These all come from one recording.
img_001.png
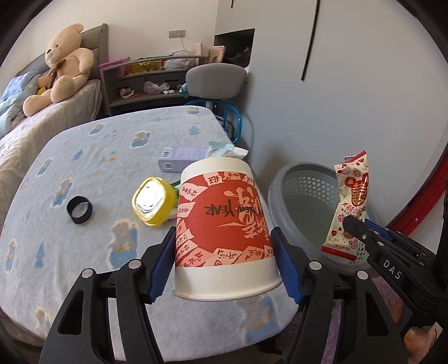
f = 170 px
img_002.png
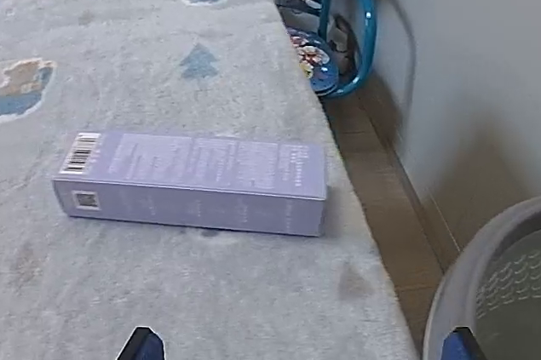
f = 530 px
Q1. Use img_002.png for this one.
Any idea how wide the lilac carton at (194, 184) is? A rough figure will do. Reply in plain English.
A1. Something like 52 millimetres.

